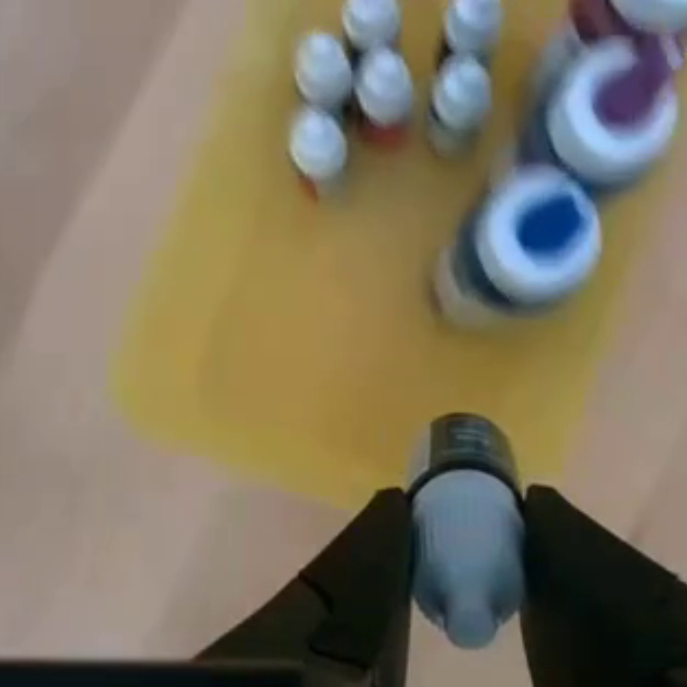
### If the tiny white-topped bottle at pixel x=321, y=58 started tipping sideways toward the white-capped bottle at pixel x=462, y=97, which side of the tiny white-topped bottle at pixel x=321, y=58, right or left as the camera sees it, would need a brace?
right

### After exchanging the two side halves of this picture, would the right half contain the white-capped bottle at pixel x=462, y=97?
no

